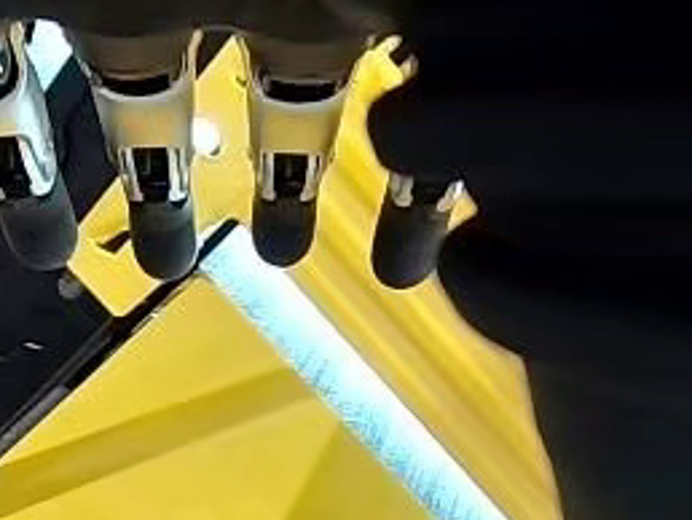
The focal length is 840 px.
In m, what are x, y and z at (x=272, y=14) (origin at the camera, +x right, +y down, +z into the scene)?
(-0.008, -0.024, 0.093)

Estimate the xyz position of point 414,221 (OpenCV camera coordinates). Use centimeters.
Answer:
(1.1, -0.6, 15.8)

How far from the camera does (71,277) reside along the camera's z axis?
8.34 inches

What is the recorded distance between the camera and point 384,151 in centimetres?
7.2

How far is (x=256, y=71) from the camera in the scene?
0.464 feet

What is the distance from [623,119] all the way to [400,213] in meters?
0.10

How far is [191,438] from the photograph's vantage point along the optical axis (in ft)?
2.04

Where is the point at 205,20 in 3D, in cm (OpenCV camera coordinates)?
(-1.5, -2.4, 9.3)

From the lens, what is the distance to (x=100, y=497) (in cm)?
52.1

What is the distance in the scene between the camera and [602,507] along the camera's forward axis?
0.07 metres

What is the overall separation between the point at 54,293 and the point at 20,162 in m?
0.08

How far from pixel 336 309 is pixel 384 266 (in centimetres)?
2.9

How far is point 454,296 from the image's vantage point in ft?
0.23

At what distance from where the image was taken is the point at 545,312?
6.1 cm

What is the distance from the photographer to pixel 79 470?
522mm
